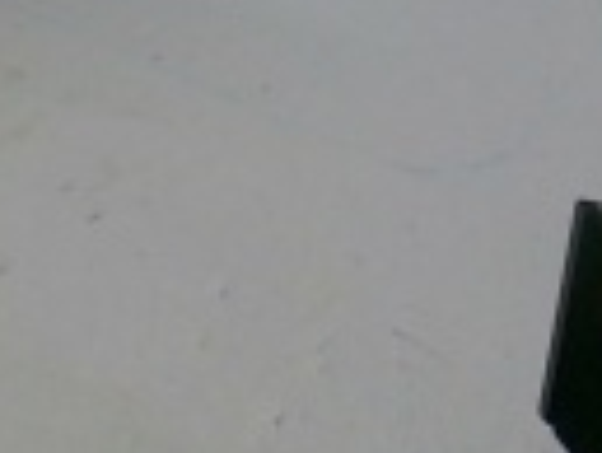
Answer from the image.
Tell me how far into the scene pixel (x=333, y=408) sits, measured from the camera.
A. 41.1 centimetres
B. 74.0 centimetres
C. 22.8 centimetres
C.

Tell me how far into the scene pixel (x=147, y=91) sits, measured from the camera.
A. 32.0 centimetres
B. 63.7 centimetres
A.

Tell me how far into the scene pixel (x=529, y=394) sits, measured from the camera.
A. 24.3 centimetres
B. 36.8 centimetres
A.

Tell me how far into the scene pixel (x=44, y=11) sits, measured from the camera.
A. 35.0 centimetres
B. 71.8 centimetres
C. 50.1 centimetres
A.

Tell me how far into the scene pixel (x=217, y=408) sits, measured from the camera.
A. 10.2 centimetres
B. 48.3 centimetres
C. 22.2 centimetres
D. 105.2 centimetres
C.

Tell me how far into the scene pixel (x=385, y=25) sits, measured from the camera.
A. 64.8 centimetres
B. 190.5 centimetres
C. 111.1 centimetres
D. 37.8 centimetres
D.

